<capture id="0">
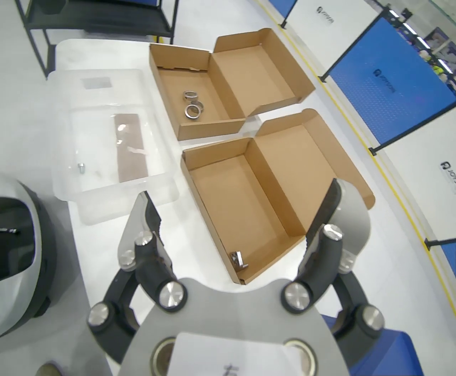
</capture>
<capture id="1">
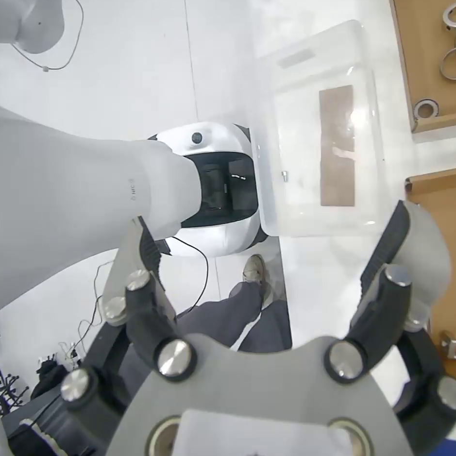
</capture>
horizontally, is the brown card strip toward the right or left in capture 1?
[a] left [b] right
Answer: [b]
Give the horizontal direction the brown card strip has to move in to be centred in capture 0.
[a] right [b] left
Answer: [a]
